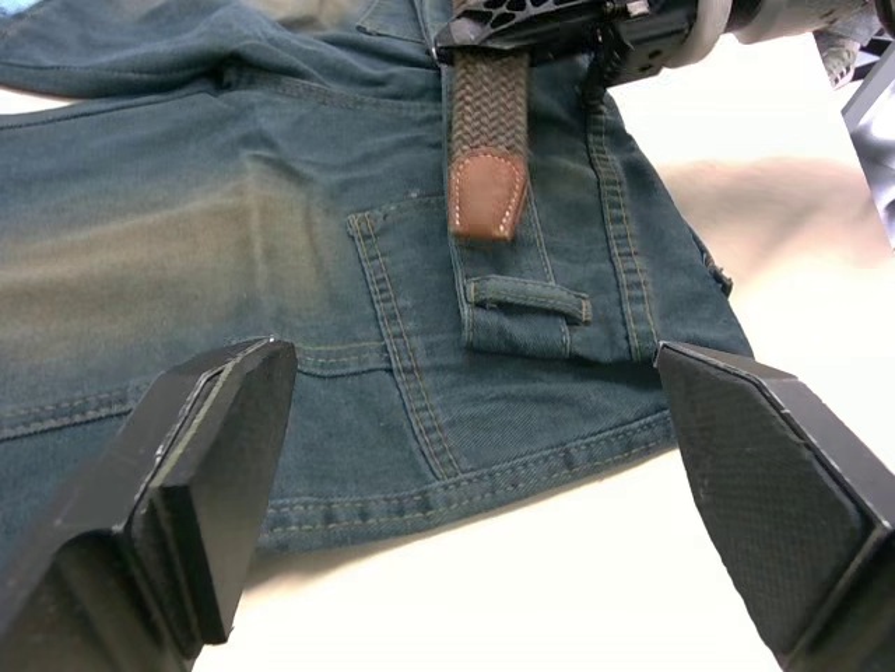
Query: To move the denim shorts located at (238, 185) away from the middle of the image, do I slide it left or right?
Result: left
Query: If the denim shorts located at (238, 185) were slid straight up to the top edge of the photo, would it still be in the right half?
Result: no
